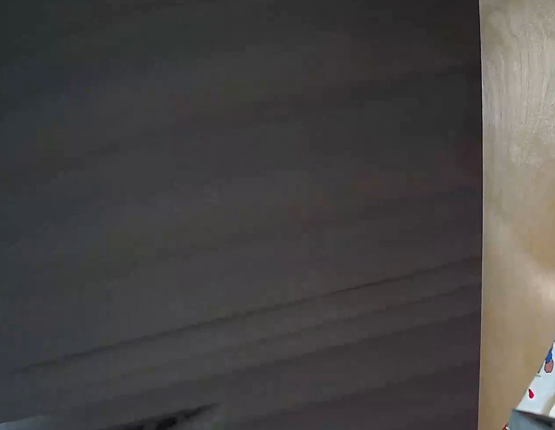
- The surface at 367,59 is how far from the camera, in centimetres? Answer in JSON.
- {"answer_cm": 83.7}
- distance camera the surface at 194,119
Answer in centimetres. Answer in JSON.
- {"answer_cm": 86.7}
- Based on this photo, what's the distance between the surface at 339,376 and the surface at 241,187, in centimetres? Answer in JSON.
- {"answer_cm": 58.7}
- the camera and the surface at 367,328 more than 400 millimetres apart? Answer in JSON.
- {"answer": true}
